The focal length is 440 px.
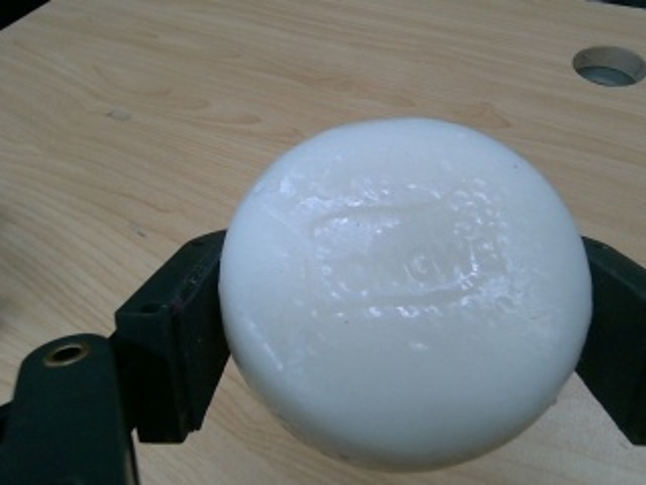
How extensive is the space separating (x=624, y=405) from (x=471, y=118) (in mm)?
254

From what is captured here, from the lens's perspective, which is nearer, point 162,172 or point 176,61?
point 162,172

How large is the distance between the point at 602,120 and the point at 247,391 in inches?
10.75

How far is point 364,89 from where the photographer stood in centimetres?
32.7

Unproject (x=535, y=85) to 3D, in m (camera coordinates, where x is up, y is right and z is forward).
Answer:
(0.112, 0.152, 0.302)

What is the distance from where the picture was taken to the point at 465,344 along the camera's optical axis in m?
0.068

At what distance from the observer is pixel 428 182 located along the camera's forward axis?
0.079 meters

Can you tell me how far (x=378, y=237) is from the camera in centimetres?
7.6

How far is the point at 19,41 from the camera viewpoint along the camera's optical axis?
0.451m

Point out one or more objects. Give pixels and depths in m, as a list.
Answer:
- smooth round white soap bar (406, 289): 0.072 m

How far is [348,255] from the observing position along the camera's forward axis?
75 millimetres

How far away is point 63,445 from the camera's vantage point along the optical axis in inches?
2.02

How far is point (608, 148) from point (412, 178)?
0.806 feet

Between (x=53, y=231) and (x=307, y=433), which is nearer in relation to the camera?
(x=307, y=433)

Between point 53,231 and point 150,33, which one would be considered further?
point 150,33

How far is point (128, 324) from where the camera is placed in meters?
0.069

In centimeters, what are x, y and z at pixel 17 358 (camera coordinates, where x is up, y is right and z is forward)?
(-6.1, -15.9, 23.9)

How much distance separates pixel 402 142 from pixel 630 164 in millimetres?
238
